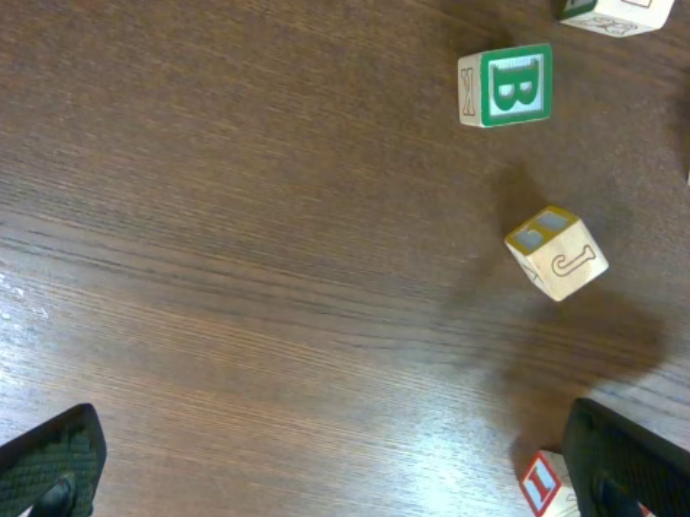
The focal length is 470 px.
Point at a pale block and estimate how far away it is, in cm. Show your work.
Location: (554, 246)
Opposite edges: (534, 218), (580, 288)
Size in the image = √((580 − 534)² + (288 − 218)²) = 84 px
Real size ≈ 4.0 cm
Distance = focal length × real size ÷ size in the image = 470 × 4.0 ÷ 84 = 22.4 cm
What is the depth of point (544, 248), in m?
0.22
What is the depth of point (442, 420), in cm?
28.2
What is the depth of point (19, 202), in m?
0.23
